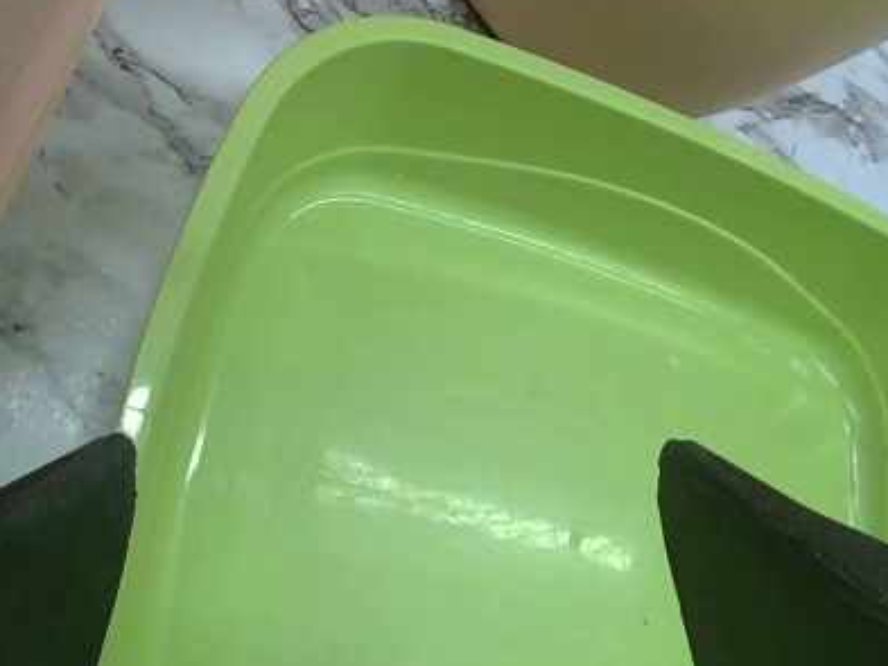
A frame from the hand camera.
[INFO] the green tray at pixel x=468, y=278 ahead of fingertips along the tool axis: 0.163 m
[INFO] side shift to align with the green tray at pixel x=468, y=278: right: 0.020 m
